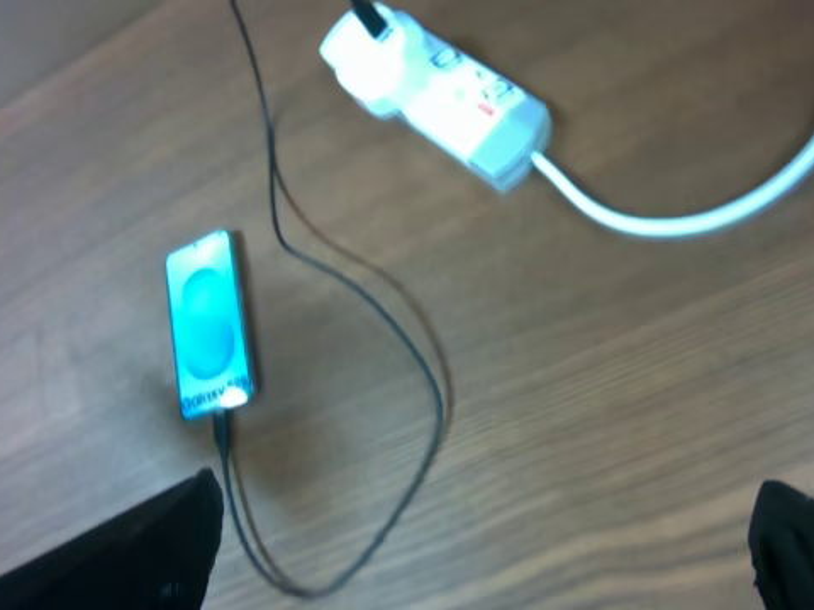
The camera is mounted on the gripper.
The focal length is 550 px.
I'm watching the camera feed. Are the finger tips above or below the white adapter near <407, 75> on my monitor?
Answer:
Below.
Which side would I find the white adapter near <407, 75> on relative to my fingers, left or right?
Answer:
Left.
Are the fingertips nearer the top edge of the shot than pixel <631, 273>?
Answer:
No.
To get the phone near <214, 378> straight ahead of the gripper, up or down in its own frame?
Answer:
Down.
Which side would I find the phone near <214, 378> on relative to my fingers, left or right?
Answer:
Left.
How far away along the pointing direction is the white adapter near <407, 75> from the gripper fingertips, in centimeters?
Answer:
36.1cm.
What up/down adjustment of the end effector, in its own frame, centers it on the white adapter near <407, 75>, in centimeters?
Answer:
5.6cm up.
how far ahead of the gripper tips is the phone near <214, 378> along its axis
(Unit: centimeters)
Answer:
28.8cm.
